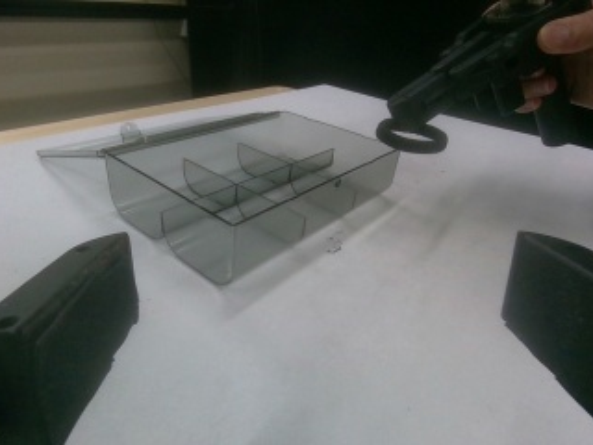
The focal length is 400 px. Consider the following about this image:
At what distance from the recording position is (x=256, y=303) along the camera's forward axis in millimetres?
213

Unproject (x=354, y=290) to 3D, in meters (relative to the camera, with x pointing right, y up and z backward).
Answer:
(0.033, -0.039, -0.232)

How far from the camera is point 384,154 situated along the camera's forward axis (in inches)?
11.85

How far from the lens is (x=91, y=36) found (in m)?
1.124

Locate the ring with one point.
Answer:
(412, 136)

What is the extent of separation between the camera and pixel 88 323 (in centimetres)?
6.5

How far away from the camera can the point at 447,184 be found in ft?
1.246

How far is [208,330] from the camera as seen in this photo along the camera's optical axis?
19.2 cm

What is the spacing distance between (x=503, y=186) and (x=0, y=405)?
1.374 ft

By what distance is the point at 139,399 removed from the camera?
0.157 meters

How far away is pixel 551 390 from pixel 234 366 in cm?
14.5

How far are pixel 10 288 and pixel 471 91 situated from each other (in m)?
0.293

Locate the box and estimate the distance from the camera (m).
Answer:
(206, 251), 0.221 m

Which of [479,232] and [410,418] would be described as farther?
[479,232]

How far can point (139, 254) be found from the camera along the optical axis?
23.6 cm

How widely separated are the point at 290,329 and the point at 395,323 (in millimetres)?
56

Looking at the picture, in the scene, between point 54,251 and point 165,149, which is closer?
point 54,251

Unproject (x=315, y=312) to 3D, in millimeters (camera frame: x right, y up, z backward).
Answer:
(10, -47, -212)

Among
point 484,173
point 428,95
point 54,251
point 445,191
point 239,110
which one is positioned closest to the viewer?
point 54,251
